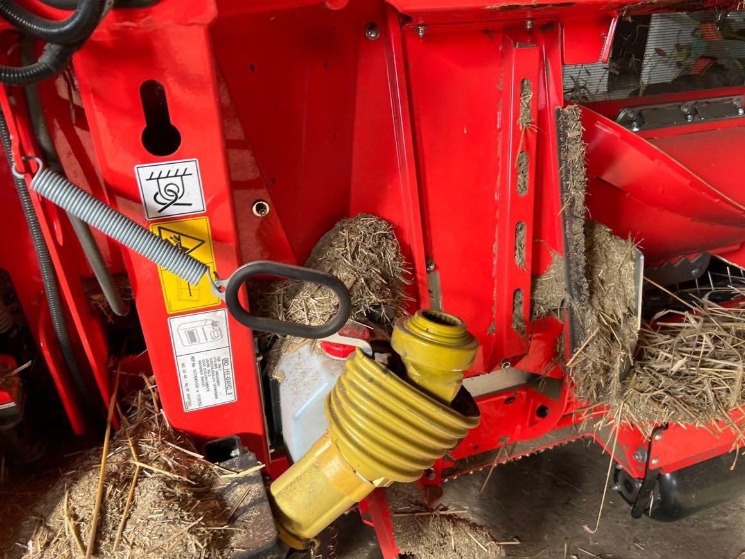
(1) Give the depth of the coil spring relative to the camera.
Solution: around 88.5 cm
(2) Range to the ribbed yellow plastic cover?
Solution: around 98.3 cm
(3) the yellow pto shaft, width
Solution: around 17.1 cm
